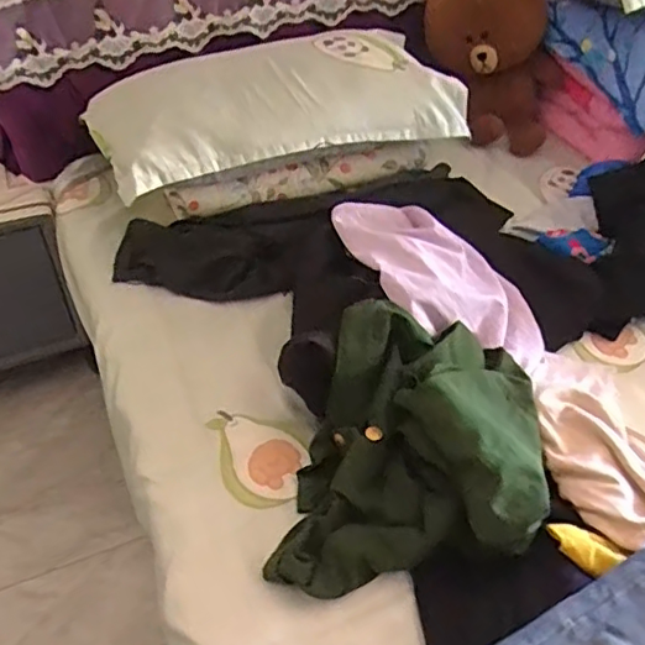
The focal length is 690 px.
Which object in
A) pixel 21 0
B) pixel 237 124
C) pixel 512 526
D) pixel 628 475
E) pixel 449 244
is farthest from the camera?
pixel 21 0

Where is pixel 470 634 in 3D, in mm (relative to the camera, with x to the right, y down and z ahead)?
(175, 370, 817)

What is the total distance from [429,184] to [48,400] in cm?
108.0

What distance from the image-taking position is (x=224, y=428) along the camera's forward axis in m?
1.047

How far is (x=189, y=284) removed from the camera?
1292 mm

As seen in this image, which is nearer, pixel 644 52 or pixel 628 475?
pixel 628 475

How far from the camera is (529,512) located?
0.829m

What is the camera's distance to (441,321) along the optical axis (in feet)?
3.448

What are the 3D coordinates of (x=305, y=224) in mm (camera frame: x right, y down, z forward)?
(-32, -189, 1329)

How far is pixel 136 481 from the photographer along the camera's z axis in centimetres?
99.0

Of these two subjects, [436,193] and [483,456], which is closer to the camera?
[483,456]

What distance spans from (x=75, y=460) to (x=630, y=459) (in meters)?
1.237

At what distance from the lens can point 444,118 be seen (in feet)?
4.619

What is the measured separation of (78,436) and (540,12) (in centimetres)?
153.2

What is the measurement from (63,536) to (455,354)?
3.218 ft

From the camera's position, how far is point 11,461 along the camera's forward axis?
1622 mm

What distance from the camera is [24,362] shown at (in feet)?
5.725

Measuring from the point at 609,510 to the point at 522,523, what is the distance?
0.484 feet

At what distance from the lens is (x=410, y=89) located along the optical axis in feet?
4.634

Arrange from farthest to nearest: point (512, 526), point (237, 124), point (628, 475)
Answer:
1. point (237, 124)
2. point (628, 475)
3. point (512, 526)

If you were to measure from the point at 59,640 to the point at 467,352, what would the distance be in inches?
36.33

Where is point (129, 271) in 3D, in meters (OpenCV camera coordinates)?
(-0.368, -0.098, 1.312)

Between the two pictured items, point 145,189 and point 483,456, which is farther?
point 145,189
